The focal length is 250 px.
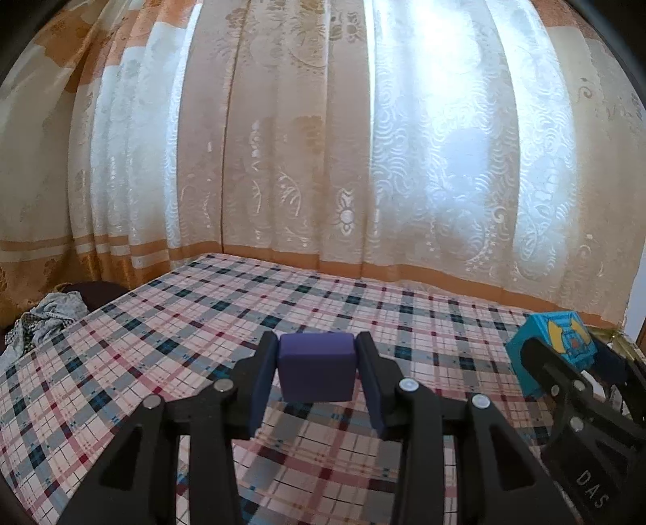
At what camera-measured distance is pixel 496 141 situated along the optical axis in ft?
0.890

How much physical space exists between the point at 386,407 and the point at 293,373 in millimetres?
48

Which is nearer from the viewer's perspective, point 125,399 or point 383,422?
point 383,422

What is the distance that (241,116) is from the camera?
39.8cm

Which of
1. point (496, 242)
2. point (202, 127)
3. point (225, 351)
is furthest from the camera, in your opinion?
point (202, 127)

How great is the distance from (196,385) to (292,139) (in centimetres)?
40.8

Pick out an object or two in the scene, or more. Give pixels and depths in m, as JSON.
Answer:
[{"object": "curtain", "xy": [323, 141], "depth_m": 0.383}, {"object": "purple block", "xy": [317, 370], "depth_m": 0.103}, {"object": "checked cloth", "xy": [170, 323], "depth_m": 0.280}]

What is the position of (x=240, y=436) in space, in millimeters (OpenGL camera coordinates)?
(-24, -50, -63)

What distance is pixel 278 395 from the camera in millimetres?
202

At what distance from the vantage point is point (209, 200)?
0.484 meters

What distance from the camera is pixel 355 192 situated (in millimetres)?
392

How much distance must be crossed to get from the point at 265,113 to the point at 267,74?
0.086m

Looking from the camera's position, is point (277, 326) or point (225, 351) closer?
point (225, 351)

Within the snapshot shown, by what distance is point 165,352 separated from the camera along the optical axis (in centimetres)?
22.9

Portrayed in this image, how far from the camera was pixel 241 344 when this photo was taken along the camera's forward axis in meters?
0.264

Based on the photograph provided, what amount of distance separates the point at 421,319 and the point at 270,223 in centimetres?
32.9

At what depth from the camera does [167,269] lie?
0.594 meters

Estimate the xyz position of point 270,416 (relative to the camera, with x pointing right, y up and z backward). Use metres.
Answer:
(-0.038, -0.116, -0.179)
